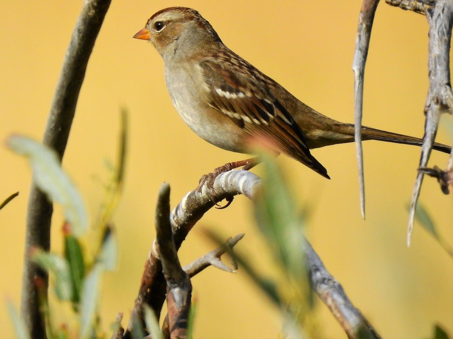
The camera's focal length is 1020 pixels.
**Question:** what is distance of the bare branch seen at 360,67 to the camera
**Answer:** It's roughly 18.8 inches from the lens.

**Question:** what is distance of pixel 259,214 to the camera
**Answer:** It's roughly 15.7 inches from the lens.

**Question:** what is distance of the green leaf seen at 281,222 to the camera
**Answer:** It's roughly 15.7 inches from the lens.

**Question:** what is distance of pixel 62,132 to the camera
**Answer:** It's roughly 23.9 inches from the lens.

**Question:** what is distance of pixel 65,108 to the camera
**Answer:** It's roughly 23.9 inches from the lens.

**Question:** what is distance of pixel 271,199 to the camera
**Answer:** It's roughly 15.7 inches from the lens.

